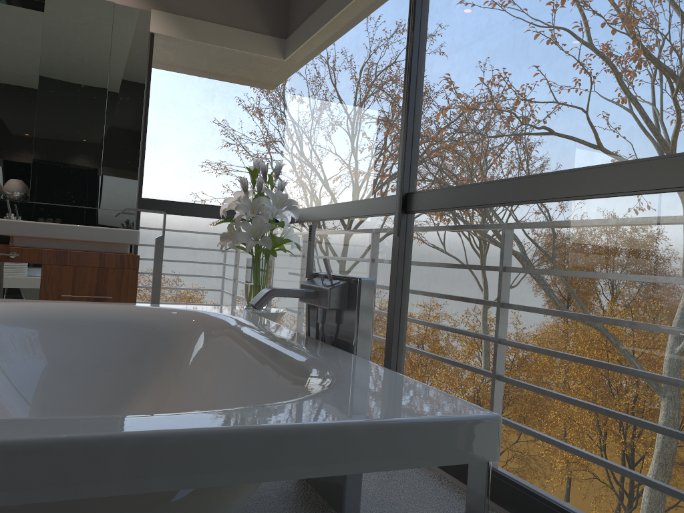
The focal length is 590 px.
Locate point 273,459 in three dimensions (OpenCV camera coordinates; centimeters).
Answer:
(-10, 32, 90)

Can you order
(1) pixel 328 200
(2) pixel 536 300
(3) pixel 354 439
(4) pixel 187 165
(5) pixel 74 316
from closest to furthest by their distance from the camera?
(3) pixel 354 439, (5) pixel 74 316, (2) pixel 536 300, (1) pixel 328 200, (4) pixel 187 165

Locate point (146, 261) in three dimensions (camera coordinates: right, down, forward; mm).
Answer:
(-2040, 114, 6183)

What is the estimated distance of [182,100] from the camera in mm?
6535

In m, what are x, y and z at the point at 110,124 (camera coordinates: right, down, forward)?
(-1.49, -0.81, 3.82)

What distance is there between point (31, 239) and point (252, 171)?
136 centimetres

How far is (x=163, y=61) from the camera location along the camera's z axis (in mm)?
9630

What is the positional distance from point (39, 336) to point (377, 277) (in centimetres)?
251

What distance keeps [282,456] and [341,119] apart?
15.4 feet

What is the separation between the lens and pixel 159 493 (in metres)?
1.04

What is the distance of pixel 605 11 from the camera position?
3.17 meters

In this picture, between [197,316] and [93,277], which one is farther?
[93,277]

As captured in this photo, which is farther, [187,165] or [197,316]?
[187,165]

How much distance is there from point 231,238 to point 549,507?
6.28ft

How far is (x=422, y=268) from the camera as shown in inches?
152

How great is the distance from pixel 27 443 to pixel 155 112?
6090 millimetres

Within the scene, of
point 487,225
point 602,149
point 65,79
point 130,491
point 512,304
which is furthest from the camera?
point 602,149

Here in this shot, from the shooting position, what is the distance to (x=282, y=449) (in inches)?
35.6

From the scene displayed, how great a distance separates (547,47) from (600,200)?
3.17 ft

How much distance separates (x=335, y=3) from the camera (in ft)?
11.3

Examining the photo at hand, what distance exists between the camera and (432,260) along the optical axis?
12.4ft

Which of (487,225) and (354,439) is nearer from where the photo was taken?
(354,439)

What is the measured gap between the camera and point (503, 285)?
4.66 meters
